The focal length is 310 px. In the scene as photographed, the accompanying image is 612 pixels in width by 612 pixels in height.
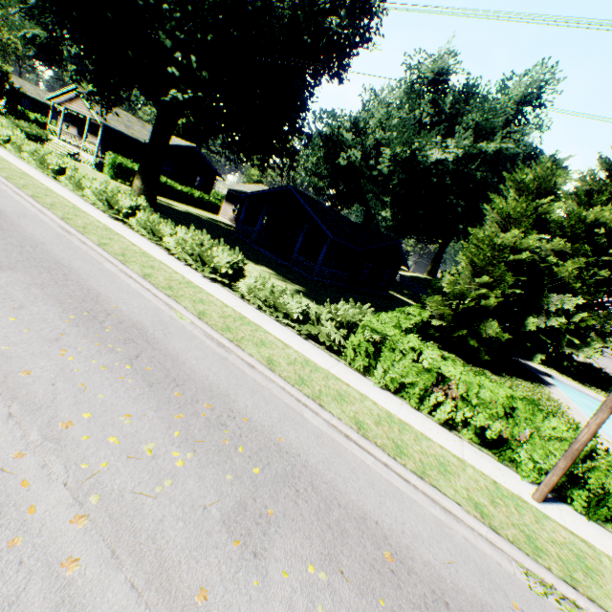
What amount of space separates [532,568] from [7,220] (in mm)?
15763

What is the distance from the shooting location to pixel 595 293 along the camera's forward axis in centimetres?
3219

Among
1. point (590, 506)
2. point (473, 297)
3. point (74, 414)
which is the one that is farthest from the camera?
point (473, 297)

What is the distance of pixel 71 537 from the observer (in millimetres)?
3014

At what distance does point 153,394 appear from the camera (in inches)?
208

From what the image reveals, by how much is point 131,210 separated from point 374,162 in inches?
1203

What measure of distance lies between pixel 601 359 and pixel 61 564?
243 ft

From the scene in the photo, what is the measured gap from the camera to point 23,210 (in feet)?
36.8

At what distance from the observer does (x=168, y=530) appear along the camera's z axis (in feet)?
11.3

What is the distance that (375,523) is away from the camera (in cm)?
471

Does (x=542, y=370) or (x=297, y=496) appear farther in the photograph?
(x=542, y=370)

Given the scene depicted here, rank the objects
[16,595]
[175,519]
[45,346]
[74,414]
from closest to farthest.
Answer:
[16,595] < [175,519] < [74,414] < [45,346]

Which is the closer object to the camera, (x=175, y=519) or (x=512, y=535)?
(x=175, y=519)

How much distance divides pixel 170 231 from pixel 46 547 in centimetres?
1329

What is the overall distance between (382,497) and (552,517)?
14.6 ft

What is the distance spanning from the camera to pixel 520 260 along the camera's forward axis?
1684cm

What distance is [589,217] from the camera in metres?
30.7

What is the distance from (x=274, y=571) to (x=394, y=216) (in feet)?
124

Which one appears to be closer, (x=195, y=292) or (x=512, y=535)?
(x=512, y=535)

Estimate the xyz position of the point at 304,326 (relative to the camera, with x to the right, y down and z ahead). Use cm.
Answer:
(-5, 72, 1073)

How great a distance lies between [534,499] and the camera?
7.02 meters

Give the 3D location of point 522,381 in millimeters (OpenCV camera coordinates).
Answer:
(14223, 4929, 20094)

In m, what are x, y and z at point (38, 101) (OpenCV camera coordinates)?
(-53.58, -40.93, 61.34)
